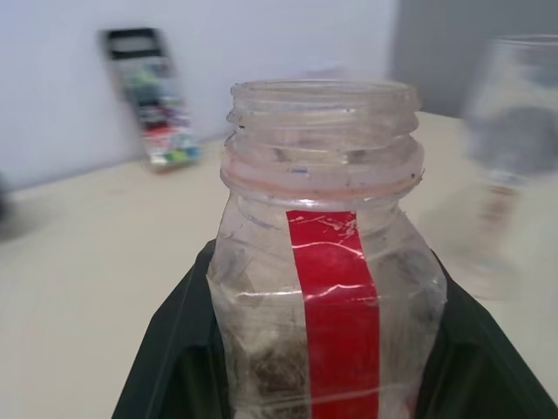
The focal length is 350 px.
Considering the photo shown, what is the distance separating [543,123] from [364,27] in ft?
2.168

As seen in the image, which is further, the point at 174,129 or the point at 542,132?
the point at 174,129

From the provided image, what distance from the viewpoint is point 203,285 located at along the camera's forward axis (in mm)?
69

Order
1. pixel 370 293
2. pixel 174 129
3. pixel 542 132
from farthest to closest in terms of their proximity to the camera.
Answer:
pixel 174 129, pixel 542 132, pixel 370 293

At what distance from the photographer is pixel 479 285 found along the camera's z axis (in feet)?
0.878

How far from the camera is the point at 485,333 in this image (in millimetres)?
62

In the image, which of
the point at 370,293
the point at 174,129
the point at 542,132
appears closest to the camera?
the point at 370,293

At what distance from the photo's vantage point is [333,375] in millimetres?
60

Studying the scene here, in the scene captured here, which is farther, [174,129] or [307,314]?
[174,129]

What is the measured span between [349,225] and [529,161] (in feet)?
0.699

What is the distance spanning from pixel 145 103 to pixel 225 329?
1.567 feet

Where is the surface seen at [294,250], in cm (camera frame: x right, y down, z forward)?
(0.2, 0.8, 6.4)

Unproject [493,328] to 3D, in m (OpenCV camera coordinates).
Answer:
(0.039, 0.022, 0.063)

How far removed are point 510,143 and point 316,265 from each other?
21.8 cm

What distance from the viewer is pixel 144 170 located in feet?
1.677

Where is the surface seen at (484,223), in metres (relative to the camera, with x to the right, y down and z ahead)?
(0.164, 0.011, 0.276)

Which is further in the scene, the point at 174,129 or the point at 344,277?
the point at 174,129

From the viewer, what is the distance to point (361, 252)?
6.3cm

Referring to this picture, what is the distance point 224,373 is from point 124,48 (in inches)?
20.70

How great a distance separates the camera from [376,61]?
810mm

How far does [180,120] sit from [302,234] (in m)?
0.466

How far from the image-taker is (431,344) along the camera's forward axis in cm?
6.3

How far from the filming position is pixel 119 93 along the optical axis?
1.640 feet
